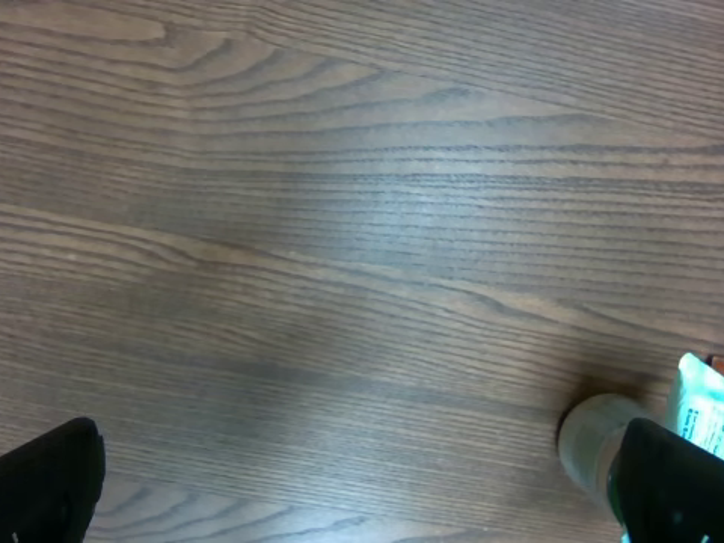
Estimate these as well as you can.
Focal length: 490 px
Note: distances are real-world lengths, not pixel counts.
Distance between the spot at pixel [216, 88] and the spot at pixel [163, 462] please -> About 23.6 cm
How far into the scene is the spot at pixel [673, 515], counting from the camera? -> About 7.2 cm
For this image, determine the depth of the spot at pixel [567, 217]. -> About 31.7 cm
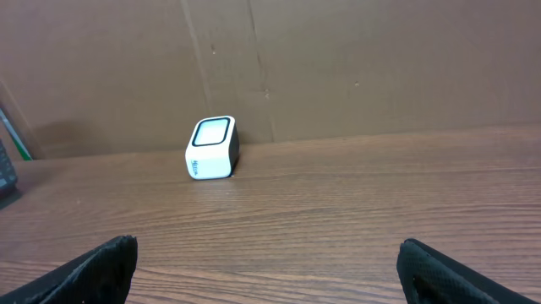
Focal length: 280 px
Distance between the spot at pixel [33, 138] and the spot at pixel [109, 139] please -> About 29.6 cm
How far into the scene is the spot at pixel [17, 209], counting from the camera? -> About 57.0 cm
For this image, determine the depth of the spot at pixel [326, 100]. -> About 58.6 cm
